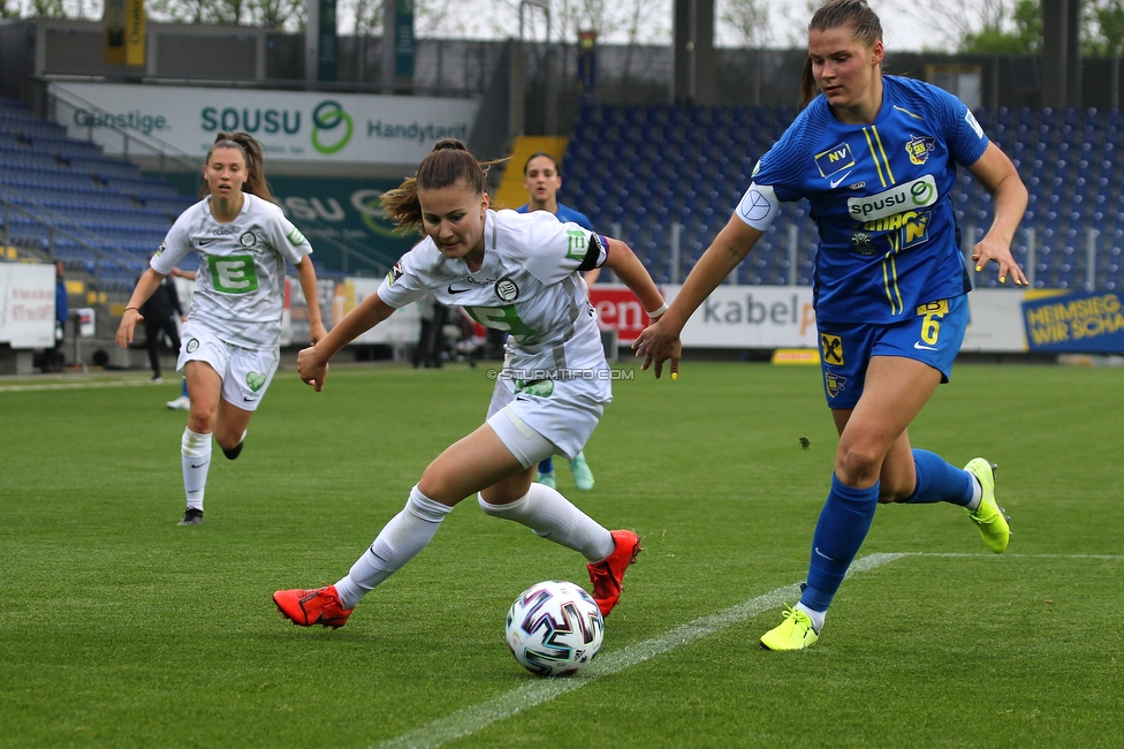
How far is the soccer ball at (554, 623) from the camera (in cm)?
838.3
